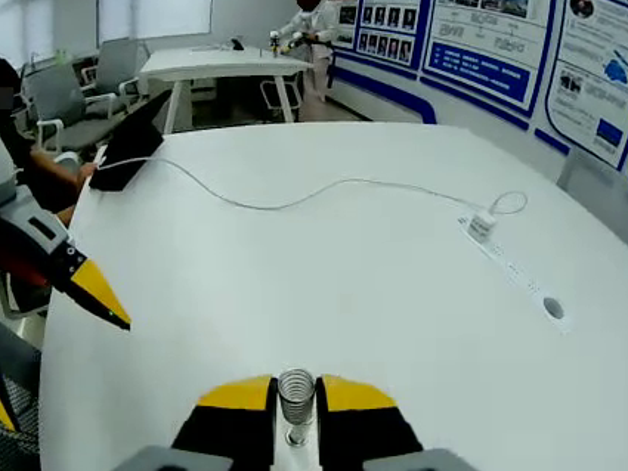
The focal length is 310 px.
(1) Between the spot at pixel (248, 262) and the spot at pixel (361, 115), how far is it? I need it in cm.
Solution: 366.1
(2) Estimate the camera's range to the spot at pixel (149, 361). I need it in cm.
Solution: 22.7
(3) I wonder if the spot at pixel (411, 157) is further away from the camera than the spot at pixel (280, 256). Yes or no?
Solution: yes
